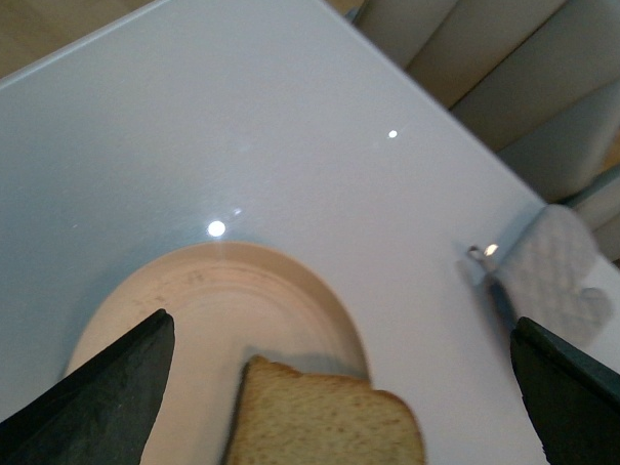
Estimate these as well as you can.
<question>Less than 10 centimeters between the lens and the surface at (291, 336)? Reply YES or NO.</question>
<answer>NO.</answer>
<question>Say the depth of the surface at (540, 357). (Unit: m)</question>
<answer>Its depth is about 0.088 meters.</answer>
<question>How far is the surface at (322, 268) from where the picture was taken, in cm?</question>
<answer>38.5 centimeters, roughly.</answer>
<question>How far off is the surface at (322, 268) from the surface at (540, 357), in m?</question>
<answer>About 0.299 meters.</answer>
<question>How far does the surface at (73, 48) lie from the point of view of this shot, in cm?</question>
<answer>Approximately 36.3 centimeters.</answer>
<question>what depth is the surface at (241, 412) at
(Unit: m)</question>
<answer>Approximately 0.274 meters.</answer>
